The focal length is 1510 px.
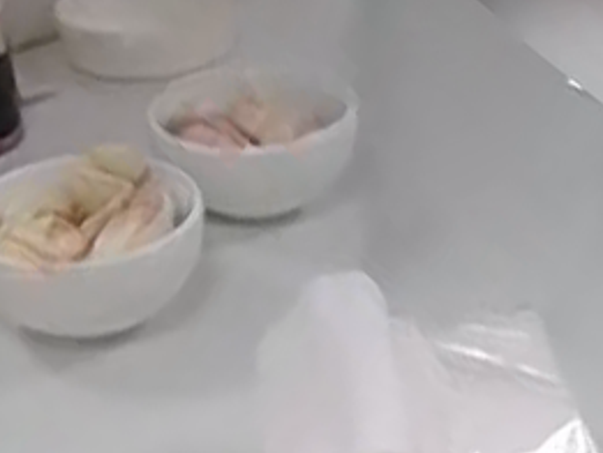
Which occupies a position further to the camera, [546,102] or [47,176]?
[546,102]

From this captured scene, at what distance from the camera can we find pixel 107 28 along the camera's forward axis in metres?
0.886

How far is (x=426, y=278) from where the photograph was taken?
2.172 ft

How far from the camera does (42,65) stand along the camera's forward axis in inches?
33.52

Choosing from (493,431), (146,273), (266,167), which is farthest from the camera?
(266,167)

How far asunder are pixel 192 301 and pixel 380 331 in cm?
17.9

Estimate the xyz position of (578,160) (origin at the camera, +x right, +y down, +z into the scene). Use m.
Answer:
(0.126, -0.030, 0.703)

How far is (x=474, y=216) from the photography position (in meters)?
0.689

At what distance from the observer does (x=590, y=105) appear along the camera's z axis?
716 millimetres

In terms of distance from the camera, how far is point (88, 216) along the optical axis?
61.9 cm

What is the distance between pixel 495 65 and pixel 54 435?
275 millimetres

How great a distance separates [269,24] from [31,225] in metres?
0.391

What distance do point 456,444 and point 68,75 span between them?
1.527 feet

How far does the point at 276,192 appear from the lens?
2.259ft

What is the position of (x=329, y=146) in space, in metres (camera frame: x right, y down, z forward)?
(0.013, -0.036, 0.693)

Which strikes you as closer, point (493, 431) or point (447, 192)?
point (493, 431)

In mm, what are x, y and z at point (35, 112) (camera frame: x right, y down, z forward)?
(-145, -63, 817)

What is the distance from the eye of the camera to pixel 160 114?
714 millimetres

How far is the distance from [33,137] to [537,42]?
0.271m

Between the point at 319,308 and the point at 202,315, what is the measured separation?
0.150 metres

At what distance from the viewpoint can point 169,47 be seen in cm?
90.3

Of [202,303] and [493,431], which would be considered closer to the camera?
[493,431]

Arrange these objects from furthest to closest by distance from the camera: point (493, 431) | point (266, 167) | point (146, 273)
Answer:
point (266, 167), point (146, 273), point (493, 431)
